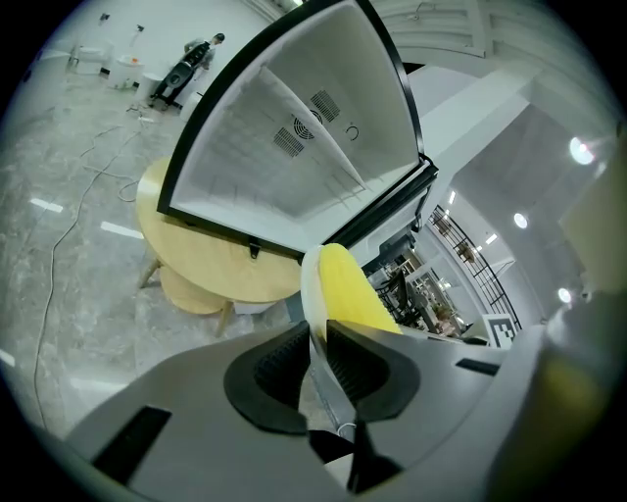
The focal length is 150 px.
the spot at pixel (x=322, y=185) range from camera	49.1 centimeters
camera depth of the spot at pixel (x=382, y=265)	196.6 centimeters
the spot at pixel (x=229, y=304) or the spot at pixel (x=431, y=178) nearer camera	the spot at pixel (x=431, y=178)
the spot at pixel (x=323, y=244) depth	46.2 centimeters
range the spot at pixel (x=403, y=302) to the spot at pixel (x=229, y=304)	167.0 centimeters
